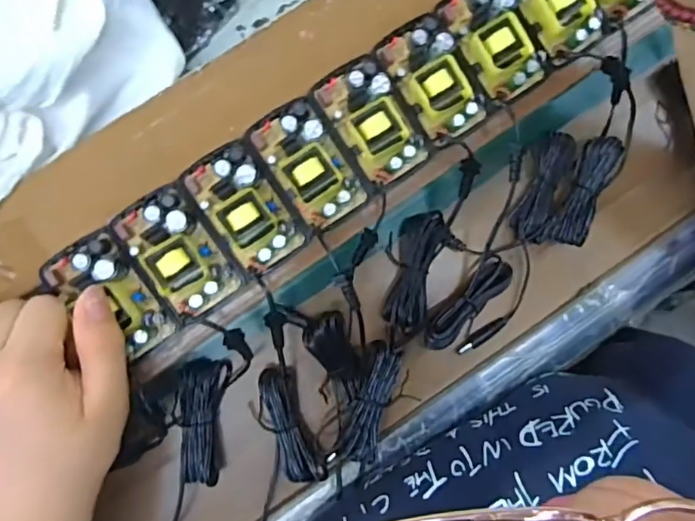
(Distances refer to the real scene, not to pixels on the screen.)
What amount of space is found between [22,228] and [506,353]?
0.295 m

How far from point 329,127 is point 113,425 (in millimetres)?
191

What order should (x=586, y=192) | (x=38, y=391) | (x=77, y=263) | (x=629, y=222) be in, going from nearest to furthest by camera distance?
(x=38, y=391), (x=77, y=263), (x=586, y=192), (x=629, y=222)

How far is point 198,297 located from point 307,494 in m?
0.154

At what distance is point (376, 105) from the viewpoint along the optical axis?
0.974ft

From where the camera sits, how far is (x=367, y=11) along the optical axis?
0.320m

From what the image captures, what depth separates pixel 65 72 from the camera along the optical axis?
0.282 meters

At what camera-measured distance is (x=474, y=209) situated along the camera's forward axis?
390mm

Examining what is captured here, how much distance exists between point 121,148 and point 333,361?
0.173m

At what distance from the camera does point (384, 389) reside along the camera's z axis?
0.345 metres

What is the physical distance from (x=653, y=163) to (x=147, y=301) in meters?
0.351

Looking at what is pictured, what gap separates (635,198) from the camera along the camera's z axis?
0.383m

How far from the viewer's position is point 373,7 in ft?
1.051

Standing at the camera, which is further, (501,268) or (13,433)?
(501,268)

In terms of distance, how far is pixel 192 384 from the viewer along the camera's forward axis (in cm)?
35.3

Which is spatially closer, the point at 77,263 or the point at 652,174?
the point at 77,263

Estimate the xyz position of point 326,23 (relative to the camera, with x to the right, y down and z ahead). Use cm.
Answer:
(-1.1, -13.4, 31.9)

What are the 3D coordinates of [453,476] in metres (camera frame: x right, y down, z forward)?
(0.061, 0.124, 0.309)

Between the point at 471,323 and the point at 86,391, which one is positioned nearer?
the point at 86,391

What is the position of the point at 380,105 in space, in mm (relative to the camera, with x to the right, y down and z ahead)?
(19, -83, 297)

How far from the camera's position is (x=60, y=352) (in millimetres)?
274

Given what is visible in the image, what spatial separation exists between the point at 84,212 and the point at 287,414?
0.537 feet

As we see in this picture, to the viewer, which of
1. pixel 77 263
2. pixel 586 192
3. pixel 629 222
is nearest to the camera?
pixel 77 263
